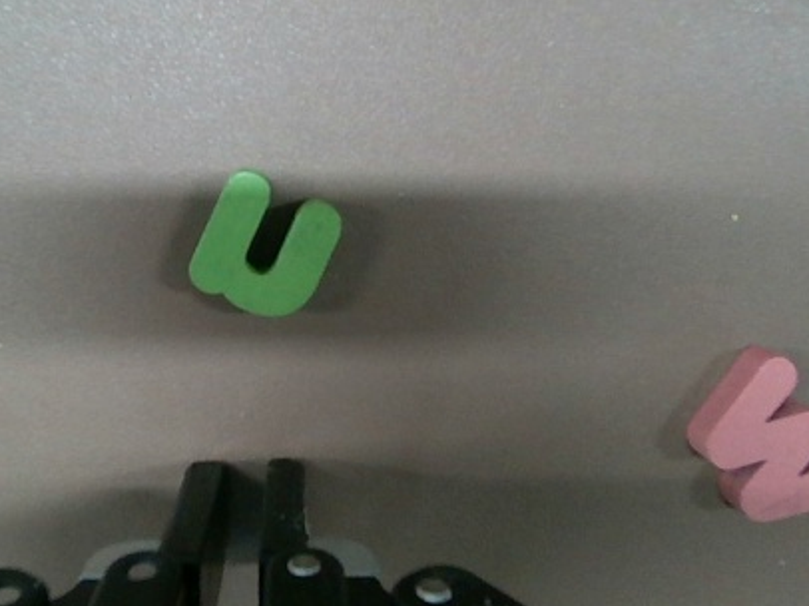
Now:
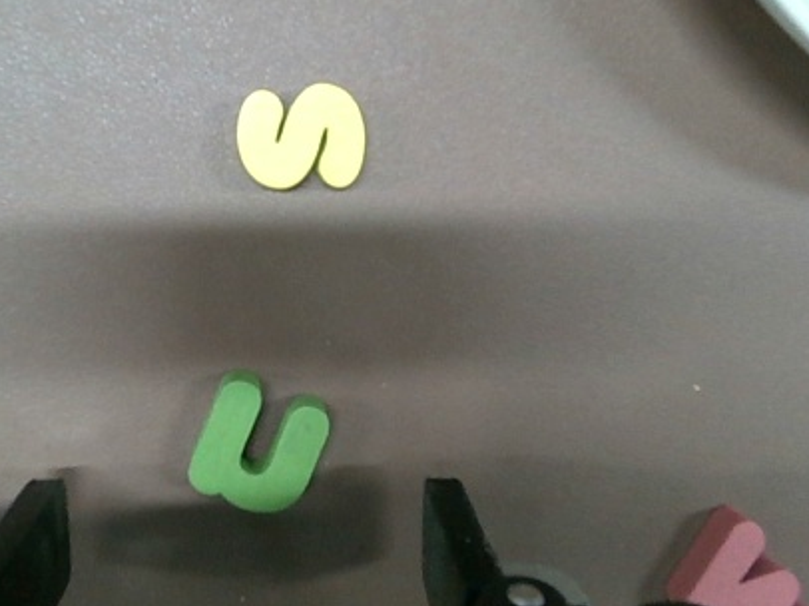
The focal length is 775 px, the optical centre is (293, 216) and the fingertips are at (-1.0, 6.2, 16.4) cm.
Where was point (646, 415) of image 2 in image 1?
[679, 244]
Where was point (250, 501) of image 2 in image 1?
[254, 303]
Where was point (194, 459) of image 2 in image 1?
[195, 256]
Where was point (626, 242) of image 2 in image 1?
[670, 56]
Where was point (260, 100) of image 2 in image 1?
out of view
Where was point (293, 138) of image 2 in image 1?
out of view
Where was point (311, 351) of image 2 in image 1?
[325, 153]
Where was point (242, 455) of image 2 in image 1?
[246, 254]
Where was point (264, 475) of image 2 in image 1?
[269, 275]
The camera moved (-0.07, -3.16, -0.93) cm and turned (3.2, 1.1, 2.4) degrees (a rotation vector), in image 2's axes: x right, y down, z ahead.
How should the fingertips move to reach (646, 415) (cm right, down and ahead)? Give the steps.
Same point in image 1: (679, 244)
Lens distortion: small
With the camera's turn undone = (679, 244) rotated by (-3.2, -1.1, -2.4) degrees = (663, 271)
Parallax in y = 271 - 415 = -144 px
Pixels from centre = 271 - 216 = 55 px
Depth = (focal length * move down - pixels from centre * move ahead) / parallax = (775 * (-3.16) - 55 * (-0.93)) / (-144) = (-2449 - (-51.15)) / (-144) = -2397.85 / (-144) = 16.7 cm
Right of the camera = (x - centre x) * depth / focal length = (646 - 293) * 16.7 / 775 = 7.6 cm
Down from the camera = (y - centre y) * depth / focal length = (415 - 216) * 16.7 / 775 = 4.3 cm
Offset = (right, down, depth) - fingertips = (7.6, 4.3, 16.7) - (-1.0, 6.2, 16.4) = (8.6, -1.9, 0.3) cm
Between the fingers? no
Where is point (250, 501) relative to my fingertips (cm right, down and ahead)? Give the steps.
Same point in image 1: (254, 303)
Lens distortion: small
With the camera's turn undone = (254, 303) rotated by (-3.2, -1.1, -2.4) degrees = (243, 349)
Parallax in y = 349 - 501 = -152 px
Pixels from centre = 349 - 216 = 133 px
Depth = (focal length * move down - pixels from centre * move ahead) / parallax = (775 * (-3.16) - 133 * (-0.93)) / (-152) = (-2449 - (-123.69)) / (-152) = -2325.31 / (-152) = 15.3 cm
Right of the camera = (x - centre x) * depth / focal length = (250 - 293) * 15.3 / 775 = -0.8 cm
Down from the camera = (y - centre y) * depth / focal length = (501 - 216) * 15.3 / 775 = 5.6 cm
Offset = (right, down, depth) - fingertips = (-0.8, 5.6, 15.3) - (-1.0, 6.2, 16.4) = (0.2, -0.6, -1.1) cm
Between the fingers? yes
